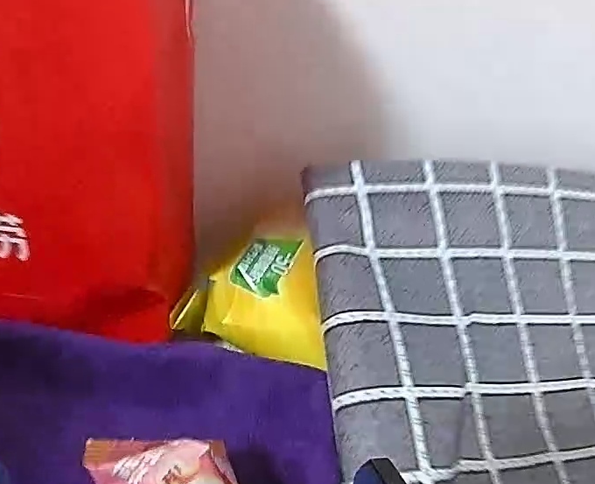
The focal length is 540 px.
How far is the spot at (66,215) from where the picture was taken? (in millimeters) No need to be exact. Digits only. 220
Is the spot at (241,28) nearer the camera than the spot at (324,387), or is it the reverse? spot at (324,387)
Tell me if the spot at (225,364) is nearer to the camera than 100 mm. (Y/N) N
